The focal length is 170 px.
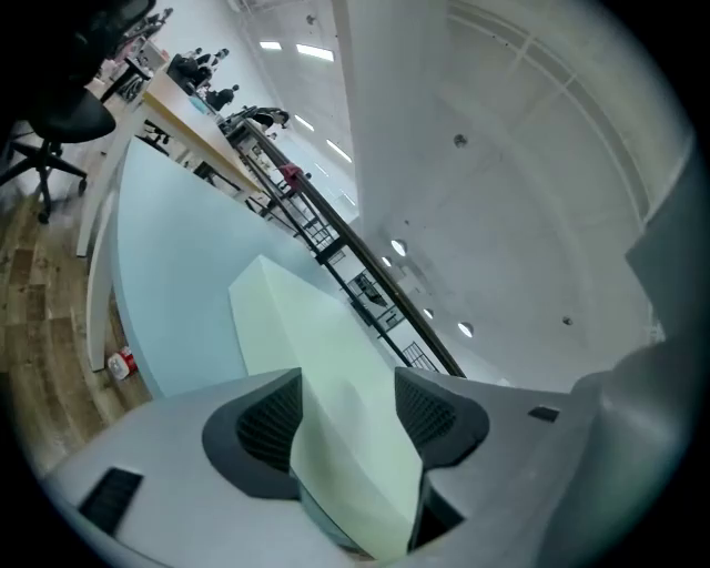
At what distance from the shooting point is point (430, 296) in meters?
7.171

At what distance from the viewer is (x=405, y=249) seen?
440.5cm

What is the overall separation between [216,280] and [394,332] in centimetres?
754.4

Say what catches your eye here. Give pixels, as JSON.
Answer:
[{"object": "board", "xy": [345, 389]}]

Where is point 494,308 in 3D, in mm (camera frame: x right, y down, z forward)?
(3918, 707, 3923)

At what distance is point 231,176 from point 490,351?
721.3 centimetres

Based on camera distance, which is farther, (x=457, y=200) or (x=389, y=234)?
(x=389, y=234)

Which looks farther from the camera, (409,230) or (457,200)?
(409,230)

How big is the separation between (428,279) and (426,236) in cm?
217.4

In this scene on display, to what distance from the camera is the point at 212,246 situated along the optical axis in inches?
7.51

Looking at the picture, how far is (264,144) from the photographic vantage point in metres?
1.038

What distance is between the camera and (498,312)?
3814mm

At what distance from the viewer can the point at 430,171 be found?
2.965 meters

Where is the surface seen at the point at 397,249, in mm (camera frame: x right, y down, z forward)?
(1177, -973, 4532)

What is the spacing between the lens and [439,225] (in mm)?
3937

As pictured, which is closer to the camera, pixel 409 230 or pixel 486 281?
pixel 486 281

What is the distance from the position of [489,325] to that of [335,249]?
588.4 cm

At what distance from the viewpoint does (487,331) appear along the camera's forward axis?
4617mm
